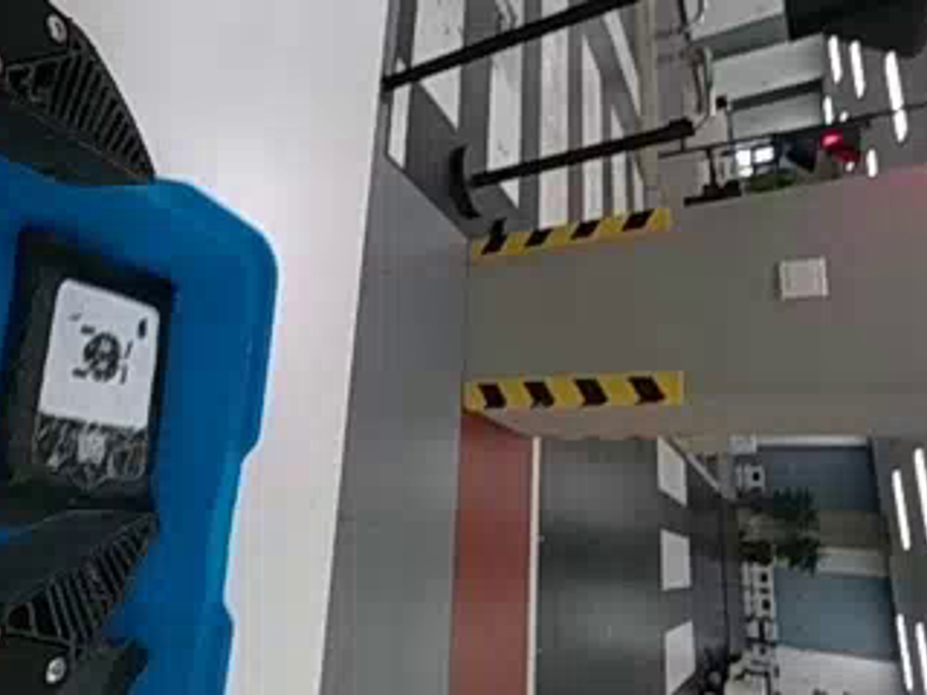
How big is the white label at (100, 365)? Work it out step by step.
Physical size ≈ 6.7 cm
Edges: (92, 419), (111, 294)
Apparent size = √((111 - 92)² + (419 - 294)²) = 126 px
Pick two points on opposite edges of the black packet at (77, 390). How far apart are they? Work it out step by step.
Physical size ≈ 7.9 cm
Edges: (1, 377), (161, 405)
Apparent size = √((161 - 1)² + (405 - 377)²) = 162 px
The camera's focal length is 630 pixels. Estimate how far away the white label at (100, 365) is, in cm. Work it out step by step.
Depth = focal length × physical size / apparent size = 630 × 6.7 / 126 = 33.5 cm
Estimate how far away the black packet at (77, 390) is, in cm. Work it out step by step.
Depth = focal length × physical size / apparent size = 630 × 7.9 / 162 = 30.7 cm
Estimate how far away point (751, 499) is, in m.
9.21
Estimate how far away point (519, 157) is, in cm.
333.5
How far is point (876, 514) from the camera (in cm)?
834.9
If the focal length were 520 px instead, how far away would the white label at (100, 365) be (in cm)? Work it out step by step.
Depth = focal length × physical size / apparent size = 520 × 6.7 / 126 = 27.7 cm
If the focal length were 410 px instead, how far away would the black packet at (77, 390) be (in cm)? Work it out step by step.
Depth = focal length × physical size / apparent size = 410 × 7.9 / 162 = 20.0 cm
